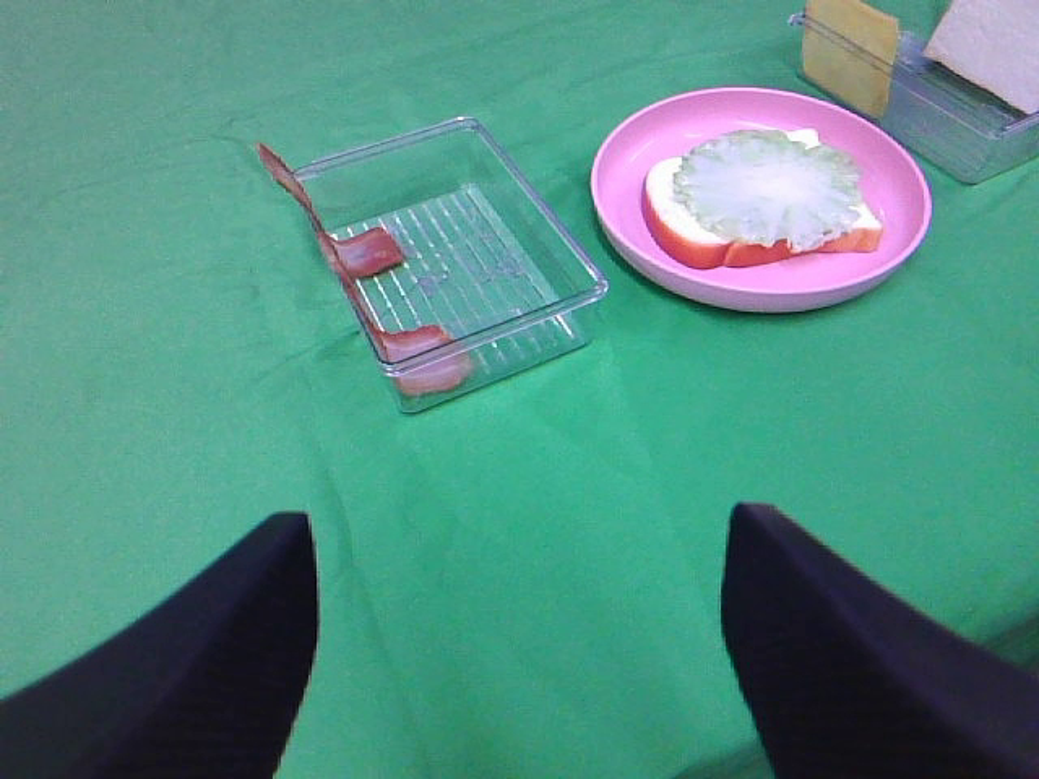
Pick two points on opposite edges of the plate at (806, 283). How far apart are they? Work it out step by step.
Real span: about 20.6 cm
Edge pixels: (593, 172), (926, 228)
Span in pixels = sqrt((926 - 593)^2 + (228 - 172)^2) = 338 px
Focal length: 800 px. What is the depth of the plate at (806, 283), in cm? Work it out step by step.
Depth = focal length * real span / span in pixels = 800 * 20.6 / 338 = 48.8 cm
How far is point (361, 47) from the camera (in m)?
0.713
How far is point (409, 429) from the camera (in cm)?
44.0
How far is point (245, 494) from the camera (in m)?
0.417
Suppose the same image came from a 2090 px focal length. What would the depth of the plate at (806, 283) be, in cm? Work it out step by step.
Depth = focal length * real span / span in pixels = 2090 * 20.6 / 338 = 127.4 cm
